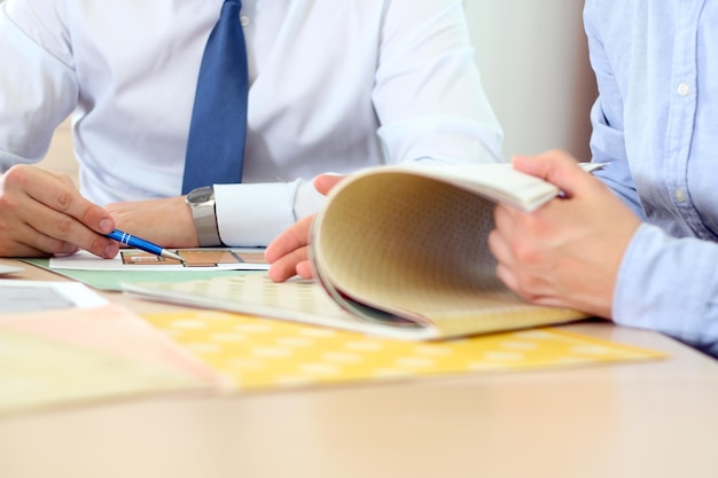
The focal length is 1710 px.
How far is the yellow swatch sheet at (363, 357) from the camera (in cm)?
114.1
